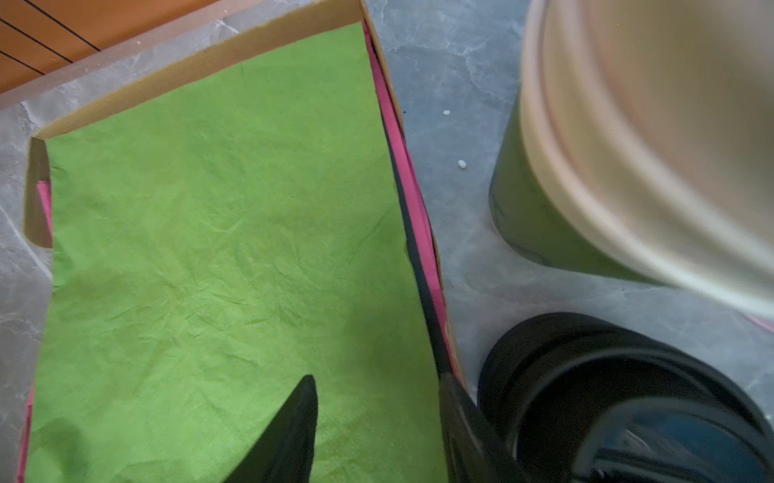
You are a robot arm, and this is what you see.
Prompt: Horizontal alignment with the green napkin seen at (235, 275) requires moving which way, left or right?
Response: Left.

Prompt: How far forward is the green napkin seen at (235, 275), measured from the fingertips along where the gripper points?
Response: 5.0cm.

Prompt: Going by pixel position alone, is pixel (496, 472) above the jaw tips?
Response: No.

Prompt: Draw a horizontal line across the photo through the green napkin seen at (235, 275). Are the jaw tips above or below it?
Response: Below.

